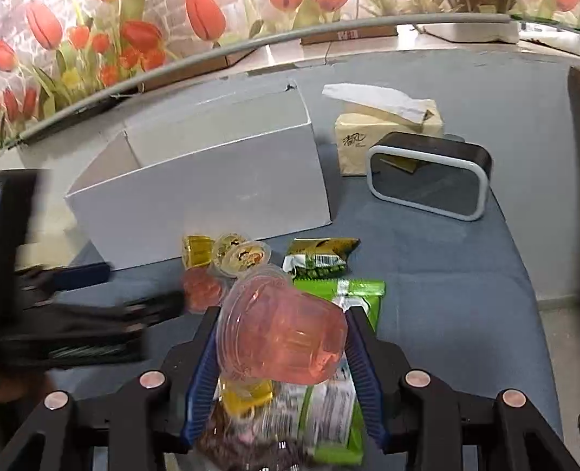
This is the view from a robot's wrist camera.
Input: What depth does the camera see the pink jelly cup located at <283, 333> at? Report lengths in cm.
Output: Approximately 10.0 centimeters
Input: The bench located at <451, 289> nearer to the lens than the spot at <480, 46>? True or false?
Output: True
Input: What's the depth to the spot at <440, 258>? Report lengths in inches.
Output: Approximately 11.5 inches
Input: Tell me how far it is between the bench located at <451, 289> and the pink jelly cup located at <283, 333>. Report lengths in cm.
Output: Approximately 21.5 centimeters
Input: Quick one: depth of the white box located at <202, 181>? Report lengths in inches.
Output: Approximately 12.5 inches
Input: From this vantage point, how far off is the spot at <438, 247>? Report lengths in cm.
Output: Approximately 30.1 centimeters
